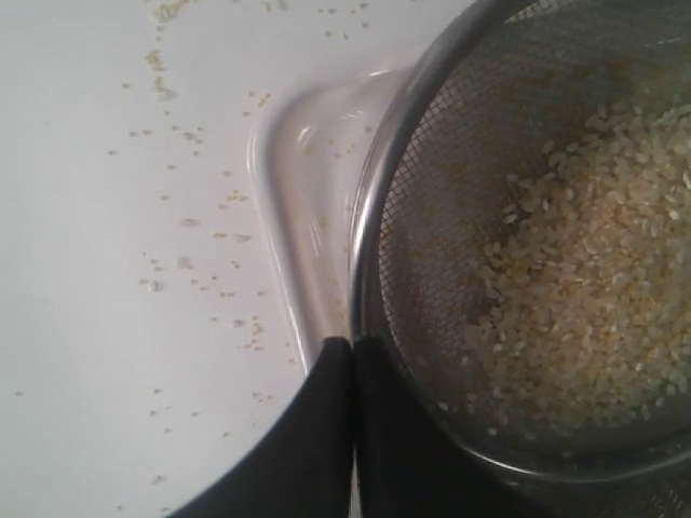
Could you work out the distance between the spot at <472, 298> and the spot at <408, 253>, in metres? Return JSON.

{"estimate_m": 0.028}

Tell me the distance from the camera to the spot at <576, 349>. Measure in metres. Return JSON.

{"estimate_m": 0.188}

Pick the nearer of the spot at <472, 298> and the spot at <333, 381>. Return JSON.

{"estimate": "spot at <333, 381>"}

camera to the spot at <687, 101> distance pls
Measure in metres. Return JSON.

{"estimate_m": 0.175}

